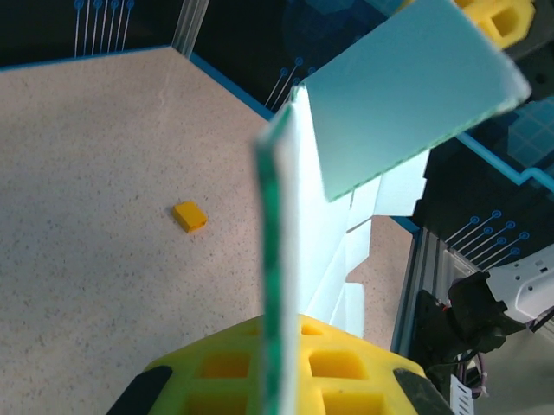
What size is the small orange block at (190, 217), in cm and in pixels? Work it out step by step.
True span ≈ 4.3 cm
Opposite edges: (179, 204), (198, 227)
Span in pixels = √((198 − 179)² + (227 − 204)²) = 30 px
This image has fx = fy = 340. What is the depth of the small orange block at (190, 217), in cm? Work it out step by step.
Distance from the camera = focal length × true span ÷ span in pixels = 340 × 4.3 ÷ 30 = 48.7 cm
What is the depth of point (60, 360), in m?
0.30
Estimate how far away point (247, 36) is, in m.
0.76
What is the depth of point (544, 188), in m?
0.64
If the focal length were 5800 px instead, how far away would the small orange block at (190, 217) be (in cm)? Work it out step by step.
Distance from the camera = focal length × true span ÷ span in pixels = 5800 × 4.3 ÷ 30 = 831.3 cm
